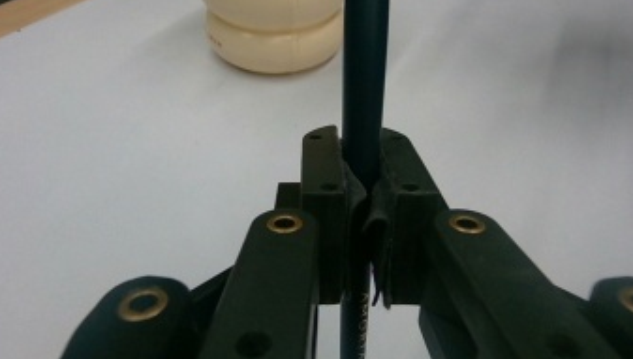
**Question:** Is distance camera to the pencil seen at x=365, y=66 smaller than 3 centimeters? Format: JSON
**Answer:** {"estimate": false}

**Question:** Say which is nearer to the lens: the spot at x=98, y=275 or the holder seen at x=273, y=17. Format: JSON
**Answer:** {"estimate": "spot at x=98, y=275"}

**Question:** Between the pencil seen at x=365, y=66 and the holder seen at x=273, y=17, what's the distance? Use cm. Format: JSON
**Answer:** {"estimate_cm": 19.3}

**Question:** depth from camera for the spot at x=624, y=196
Use cm. Format: JSON
**Answer:** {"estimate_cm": 22.2}

**Question:** What distance is the spot at x=365, y=143 from the camera at? Use cm. Format: JSON
**Answer:** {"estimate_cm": 8.6}

**Question:** If I drew a straight line from the spot at x=410, y=252 to the spot at x=29, y=126, how long would it be? Use cm. Format: JSON
**Answer:** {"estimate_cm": 26.5}

**Question:** nearer the camera? the spot at x=410, y=252 or the spot at x=203, y=76
Format: JSON
**Answer:** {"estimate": "spot at x=410, y=252"}

